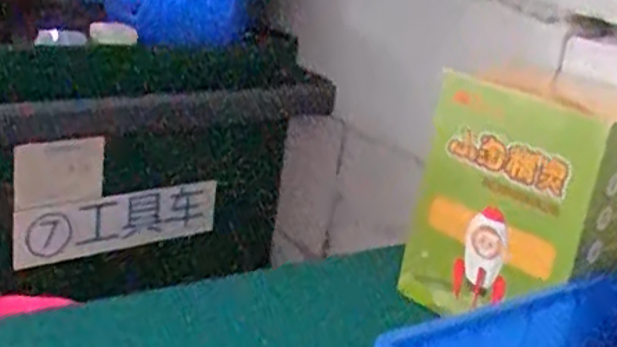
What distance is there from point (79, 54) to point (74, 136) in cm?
14.7

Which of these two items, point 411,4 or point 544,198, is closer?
point 544,198

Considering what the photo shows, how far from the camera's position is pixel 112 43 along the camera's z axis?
0.813 meters

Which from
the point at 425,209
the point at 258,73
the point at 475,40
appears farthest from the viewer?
the point at 475,40

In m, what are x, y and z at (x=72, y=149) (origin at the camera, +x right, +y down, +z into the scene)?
(-0.265, -0.026, 0.920)

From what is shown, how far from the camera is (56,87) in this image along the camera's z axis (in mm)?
792

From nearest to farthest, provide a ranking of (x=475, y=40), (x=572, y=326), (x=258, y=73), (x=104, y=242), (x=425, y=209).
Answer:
(x=572, y=326) < (x=425, y=209) < (x=104, y=242) < (x=258, y=73) < (x=475, y=40)

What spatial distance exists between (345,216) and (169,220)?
0.290 metres

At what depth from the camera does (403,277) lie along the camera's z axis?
742mm

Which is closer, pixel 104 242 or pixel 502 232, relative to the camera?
pixel 502 232

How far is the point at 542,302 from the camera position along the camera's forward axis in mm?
606

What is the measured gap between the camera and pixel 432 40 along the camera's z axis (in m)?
1.192

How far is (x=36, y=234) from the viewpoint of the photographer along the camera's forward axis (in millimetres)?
929

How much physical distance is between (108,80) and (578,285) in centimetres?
51.0

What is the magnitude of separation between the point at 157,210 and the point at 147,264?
11.3 cm

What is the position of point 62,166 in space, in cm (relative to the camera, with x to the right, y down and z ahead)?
(-28.2, -0.8, 93.8)

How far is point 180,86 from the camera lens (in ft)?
3.218

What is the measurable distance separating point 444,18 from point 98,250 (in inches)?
22.42

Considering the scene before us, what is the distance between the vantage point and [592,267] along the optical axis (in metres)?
0.627

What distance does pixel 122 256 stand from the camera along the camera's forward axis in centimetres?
103.8

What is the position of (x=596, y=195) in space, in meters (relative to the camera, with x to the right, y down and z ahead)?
(0.213, 0.016, 0.606)

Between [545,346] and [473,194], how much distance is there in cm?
14.2

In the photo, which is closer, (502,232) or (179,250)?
(502,232)
